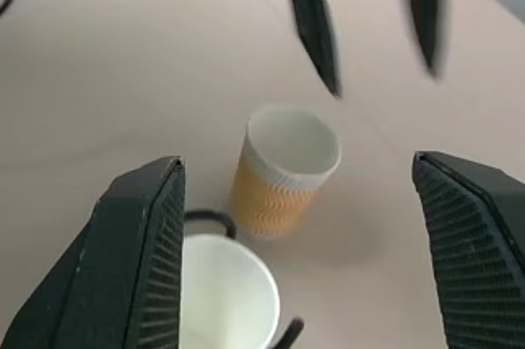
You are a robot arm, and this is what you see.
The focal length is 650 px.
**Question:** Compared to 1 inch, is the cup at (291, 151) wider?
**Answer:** yes

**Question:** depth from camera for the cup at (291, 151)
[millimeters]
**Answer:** 454

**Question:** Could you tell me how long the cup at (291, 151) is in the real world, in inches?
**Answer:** 3.7

